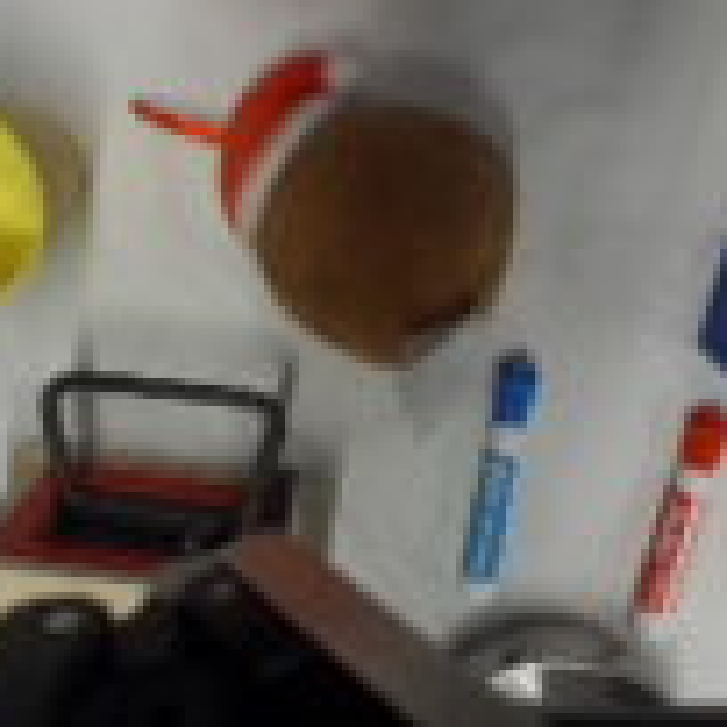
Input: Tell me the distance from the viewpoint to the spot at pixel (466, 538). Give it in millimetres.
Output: 422 millimetres
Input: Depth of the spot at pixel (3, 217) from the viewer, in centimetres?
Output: 37.8 centimetres
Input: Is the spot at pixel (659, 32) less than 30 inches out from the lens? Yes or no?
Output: Yes
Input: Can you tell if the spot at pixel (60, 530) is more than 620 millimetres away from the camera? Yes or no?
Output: No
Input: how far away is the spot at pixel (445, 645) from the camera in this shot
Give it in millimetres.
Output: 444 millimetres
